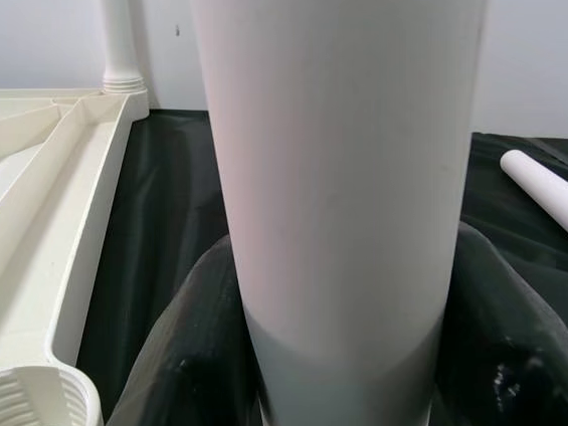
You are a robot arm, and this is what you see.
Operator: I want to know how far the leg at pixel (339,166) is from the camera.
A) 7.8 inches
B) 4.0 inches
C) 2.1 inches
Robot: C
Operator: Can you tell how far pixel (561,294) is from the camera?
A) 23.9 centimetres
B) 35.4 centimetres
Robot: A
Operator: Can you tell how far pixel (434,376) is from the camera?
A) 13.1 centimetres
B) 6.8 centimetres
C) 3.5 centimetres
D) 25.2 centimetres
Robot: B
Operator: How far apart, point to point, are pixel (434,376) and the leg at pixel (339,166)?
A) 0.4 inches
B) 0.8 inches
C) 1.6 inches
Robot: C
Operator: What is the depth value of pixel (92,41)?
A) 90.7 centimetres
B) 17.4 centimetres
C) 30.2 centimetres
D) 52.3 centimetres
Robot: D
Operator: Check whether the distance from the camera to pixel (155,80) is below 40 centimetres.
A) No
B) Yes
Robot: A
